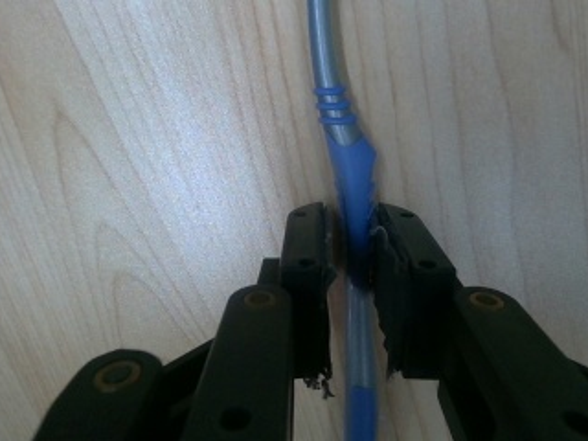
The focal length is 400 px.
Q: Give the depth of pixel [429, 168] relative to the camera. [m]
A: 0.105 metres from the camera.
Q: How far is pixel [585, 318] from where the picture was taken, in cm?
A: Looks like 11.4 centimetres.
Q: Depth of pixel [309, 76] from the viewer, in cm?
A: Roughly 10.1 centimetres from the viewpoint.
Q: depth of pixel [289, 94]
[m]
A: It's 0.102 metres away.
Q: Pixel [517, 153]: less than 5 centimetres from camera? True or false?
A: False.
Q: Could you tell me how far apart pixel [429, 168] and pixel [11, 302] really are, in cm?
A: I'd say 12.8 centimetres.
